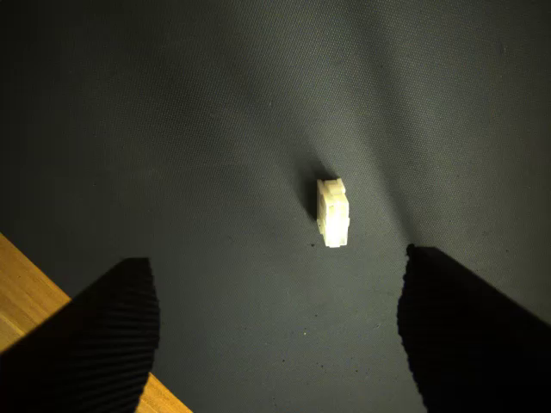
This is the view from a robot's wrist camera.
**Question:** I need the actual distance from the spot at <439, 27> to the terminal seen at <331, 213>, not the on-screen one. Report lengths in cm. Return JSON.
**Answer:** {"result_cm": 8.0}

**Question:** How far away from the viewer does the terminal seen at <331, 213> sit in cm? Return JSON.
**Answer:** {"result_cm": 20.7}

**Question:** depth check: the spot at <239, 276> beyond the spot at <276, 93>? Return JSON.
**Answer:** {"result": true}

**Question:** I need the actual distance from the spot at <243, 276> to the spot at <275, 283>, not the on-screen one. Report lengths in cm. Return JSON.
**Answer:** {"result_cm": 1.6}

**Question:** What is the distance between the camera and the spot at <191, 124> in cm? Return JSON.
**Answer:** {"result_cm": 21.1}

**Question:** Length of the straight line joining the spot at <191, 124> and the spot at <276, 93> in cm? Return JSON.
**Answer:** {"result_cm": 3.6}

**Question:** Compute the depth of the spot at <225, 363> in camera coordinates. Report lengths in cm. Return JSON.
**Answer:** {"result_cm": 26.6}

